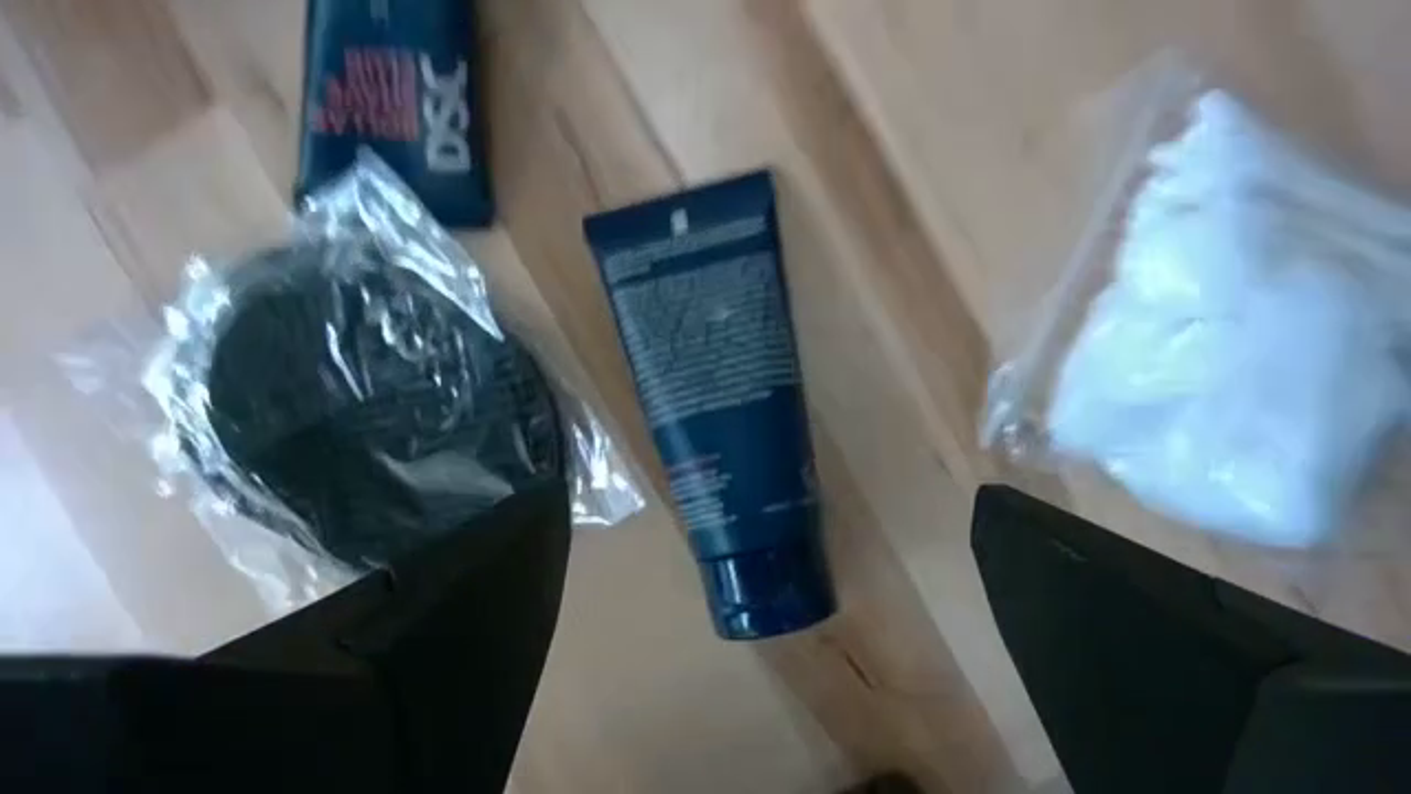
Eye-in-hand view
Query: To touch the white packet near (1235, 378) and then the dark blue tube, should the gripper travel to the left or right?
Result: left
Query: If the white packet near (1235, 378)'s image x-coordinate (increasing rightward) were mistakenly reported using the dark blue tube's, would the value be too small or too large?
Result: too small
